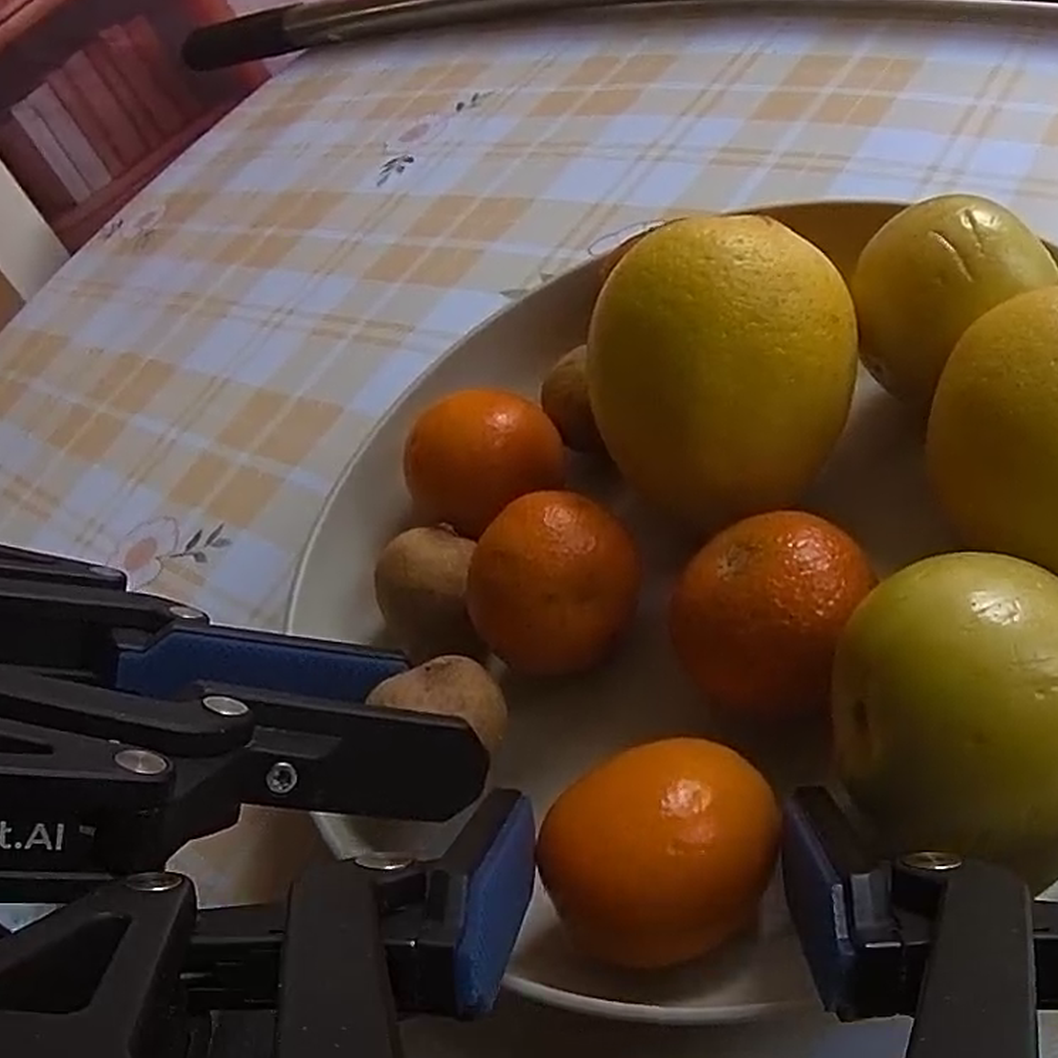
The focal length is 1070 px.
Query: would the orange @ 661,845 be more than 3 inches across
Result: nope
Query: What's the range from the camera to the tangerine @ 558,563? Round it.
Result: 8 inches
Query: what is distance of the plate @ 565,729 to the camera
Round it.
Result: 8 inches
